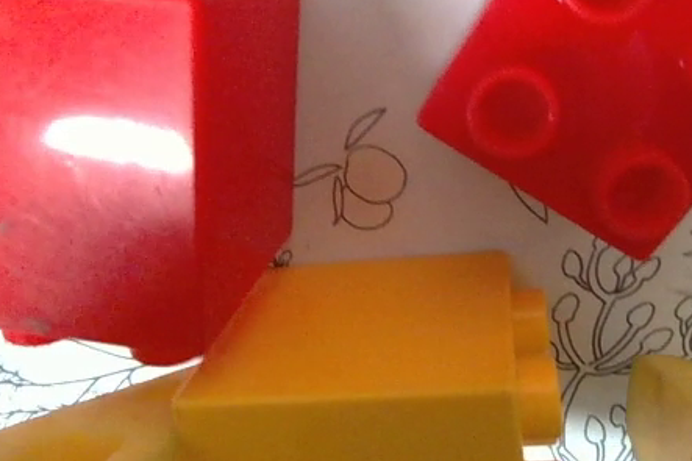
Pushed sideways the long way to the frame's border, which border does the red brick seen at (100, 157) hit, right or left?
right
From the camera's view, which side of the yellow-orange brick seen at (356, 397) faces away from the red brick seen at (100, 157), right or left, so a sideways reach there won't hit the red brick seen at (100, 157)?
right
In top-left-origin pixel coordinates, would checking whether the y of the red brick seen at (100, 157) exceeds the y of the yellow-orange brick seen at (356, 397) return true?
no
